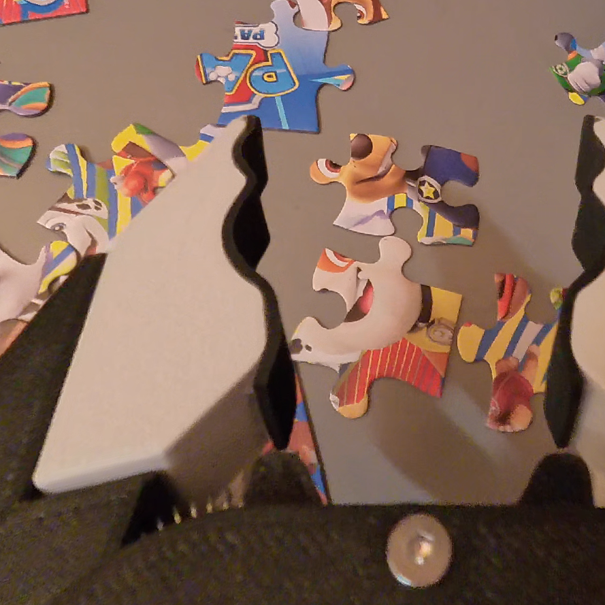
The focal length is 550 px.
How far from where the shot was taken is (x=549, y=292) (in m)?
0.21

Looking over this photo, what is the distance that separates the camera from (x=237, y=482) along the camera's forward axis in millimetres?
83

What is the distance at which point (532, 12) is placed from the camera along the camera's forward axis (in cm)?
25.1

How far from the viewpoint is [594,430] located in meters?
0.07

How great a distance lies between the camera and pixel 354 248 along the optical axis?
0.22 meters

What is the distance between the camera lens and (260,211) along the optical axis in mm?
111

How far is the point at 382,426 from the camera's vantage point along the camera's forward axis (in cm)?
20.5

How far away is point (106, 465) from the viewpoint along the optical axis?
0.07 m
